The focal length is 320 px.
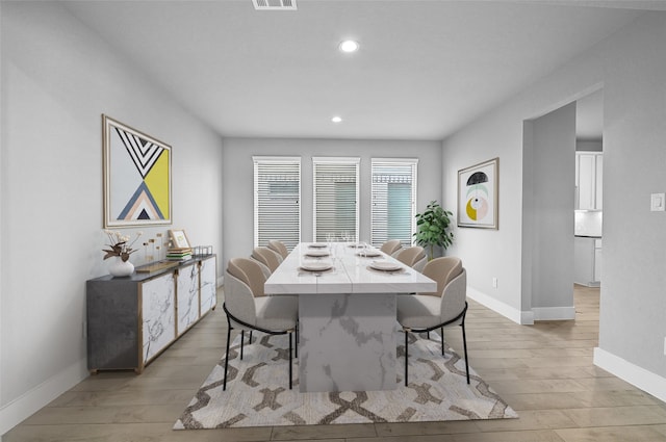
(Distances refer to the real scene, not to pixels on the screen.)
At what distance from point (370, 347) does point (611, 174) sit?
2376mm

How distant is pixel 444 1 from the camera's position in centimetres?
216

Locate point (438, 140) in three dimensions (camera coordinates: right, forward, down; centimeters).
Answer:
(203, 617, -154)

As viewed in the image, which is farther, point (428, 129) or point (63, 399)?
point (428, 129)

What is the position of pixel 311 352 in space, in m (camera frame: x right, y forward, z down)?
(-0.14, 2.17, 0.89)

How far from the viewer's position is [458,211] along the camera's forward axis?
541cm

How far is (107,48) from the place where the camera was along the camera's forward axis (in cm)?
270

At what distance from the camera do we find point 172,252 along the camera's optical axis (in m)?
3.58

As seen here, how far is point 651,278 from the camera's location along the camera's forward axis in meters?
2.28

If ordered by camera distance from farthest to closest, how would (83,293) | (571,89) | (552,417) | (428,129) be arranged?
(428,129) → (571,89) → (83,293) → (552,417)

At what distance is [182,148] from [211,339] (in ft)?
8.13

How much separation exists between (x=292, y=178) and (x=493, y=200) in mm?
3428

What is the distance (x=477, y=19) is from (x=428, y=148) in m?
3.88

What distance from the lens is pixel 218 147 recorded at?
5688mm

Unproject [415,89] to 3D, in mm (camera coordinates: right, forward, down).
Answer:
(949, 3689, -1503)

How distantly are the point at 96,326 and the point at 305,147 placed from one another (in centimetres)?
438

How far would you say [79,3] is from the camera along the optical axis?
87.3 inches

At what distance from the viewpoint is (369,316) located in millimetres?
2178

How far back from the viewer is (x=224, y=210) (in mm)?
5965

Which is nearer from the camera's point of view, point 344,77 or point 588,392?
point 588,392

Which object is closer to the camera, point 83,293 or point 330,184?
point 83,293

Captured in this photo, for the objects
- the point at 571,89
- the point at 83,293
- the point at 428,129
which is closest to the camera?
the point at 83,293

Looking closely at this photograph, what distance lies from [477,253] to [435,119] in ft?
6.87
